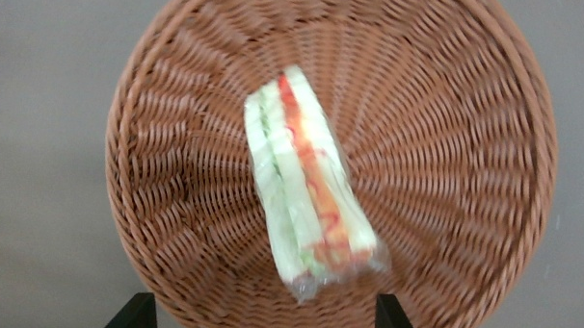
Query: What's the left-right separation from the fingertips to the basket at (448, 137) in mm? Reply in plain English.
Result: 126 mm to the right or so.
Query: How far must the end effector travel sideways and vertically to aim directly at the sandwich at (307, 184) in mm? Reply in plain English.
Result: The offset is 18 mm to the right and 45 mm up.
Query: The basket at (448, 137) — how far ahead of the fingertips along the approach axis in mm? Reply in plain English.
Result: Around 125 mm to go.
Query: how far till the fingertips are even with the sandwich at (307, 184)
I need it in mm. Reply in plain English.
Result: That'd be 36 mm.
